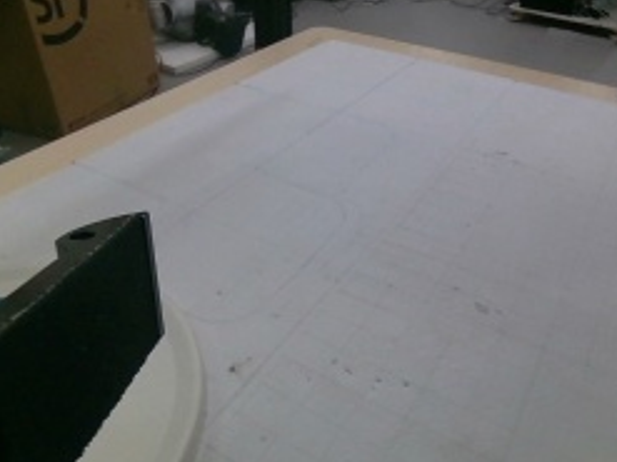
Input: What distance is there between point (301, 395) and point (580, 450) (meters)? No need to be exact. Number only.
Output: 0.14
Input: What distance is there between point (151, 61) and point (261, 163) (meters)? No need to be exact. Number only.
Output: 1.75
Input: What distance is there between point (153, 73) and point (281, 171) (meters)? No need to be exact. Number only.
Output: 1.78
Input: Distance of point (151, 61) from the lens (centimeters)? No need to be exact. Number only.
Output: 203
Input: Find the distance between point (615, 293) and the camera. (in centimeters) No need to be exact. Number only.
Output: 33
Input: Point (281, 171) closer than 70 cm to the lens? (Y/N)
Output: Y.
